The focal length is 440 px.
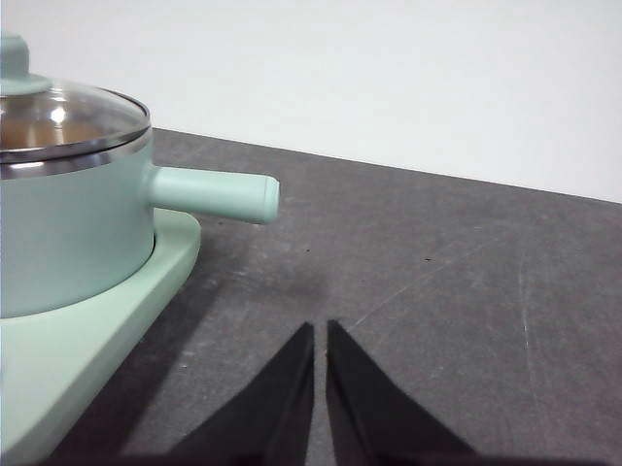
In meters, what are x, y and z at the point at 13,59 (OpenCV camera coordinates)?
(-0.165, -0.093, 0.236)

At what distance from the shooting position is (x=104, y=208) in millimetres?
245

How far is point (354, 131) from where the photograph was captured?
701 millimetres

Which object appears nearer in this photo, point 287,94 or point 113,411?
point 113,411

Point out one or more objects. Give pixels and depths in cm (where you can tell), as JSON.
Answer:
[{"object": "steamer", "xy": [68, 234], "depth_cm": 23.4}, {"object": "lid", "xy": [68, 116]}]

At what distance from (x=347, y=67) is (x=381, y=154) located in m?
0.145

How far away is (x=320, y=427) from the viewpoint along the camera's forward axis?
0.877 ft

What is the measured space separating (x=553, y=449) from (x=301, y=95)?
0.569 m

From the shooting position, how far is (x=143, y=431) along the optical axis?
25.0 cm

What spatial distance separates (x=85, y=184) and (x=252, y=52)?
50.5cm

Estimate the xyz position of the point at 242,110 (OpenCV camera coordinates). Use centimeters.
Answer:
(-12.4, -19.7, 71.2)

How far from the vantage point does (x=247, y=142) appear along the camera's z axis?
0.737 meters

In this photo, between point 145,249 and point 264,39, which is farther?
point 264,39

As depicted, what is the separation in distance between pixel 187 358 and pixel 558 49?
619 mm

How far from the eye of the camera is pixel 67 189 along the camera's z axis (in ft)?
0.733

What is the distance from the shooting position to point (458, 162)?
69.8cm

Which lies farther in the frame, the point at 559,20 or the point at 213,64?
the point at 213,64

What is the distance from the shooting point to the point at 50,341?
0.225m
